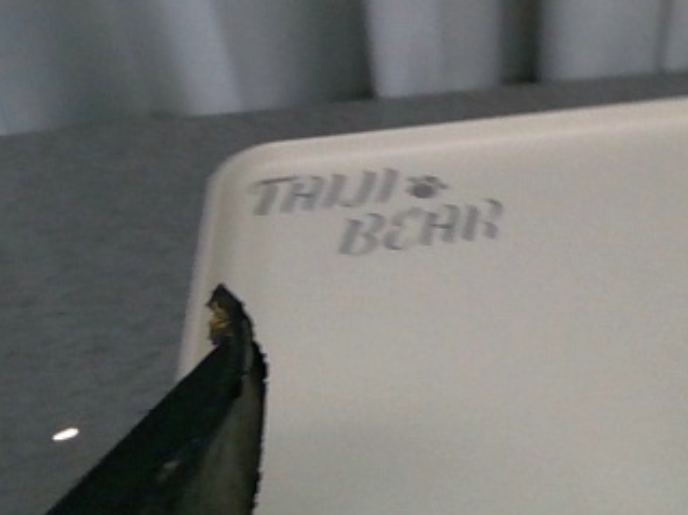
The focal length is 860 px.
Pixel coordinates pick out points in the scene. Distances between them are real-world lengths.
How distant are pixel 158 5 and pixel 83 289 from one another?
0.185 metres

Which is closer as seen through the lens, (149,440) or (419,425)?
(149,440)

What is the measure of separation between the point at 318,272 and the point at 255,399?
321 mm

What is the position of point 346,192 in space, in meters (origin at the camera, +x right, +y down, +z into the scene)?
(0.002, -0.035, 0.469)

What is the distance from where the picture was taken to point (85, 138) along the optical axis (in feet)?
1.797

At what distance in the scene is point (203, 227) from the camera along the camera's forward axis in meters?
0.446

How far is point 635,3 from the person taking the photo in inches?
19.02

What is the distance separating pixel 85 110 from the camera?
22.37 inches

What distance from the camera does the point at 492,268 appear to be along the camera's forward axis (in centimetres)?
41.2

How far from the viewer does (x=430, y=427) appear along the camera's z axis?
34.6 cm

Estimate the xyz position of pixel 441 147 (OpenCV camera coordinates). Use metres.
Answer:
(0.056, -0.063, 0.490)

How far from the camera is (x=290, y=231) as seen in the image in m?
0.447

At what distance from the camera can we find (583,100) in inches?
20.16

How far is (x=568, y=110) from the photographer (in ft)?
1.653

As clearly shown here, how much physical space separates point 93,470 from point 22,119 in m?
0.523

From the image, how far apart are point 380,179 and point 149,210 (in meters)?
0.127

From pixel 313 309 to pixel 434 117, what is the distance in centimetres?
16.7

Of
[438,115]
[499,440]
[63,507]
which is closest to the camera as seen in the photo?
[63,507]

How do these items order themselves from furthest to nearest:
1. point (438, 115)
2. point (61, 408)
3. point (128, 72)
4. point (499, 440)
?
point (128, 72) > point (438, 115) > point (61, 408) > point (499, 440)

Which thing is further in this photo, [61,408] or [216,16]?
[216,16]

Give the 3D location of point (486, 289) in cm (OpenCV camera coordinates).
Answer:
(6.6, 1.5, 40.1)

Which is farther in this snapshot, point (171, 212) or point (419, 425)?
point (171, 212)
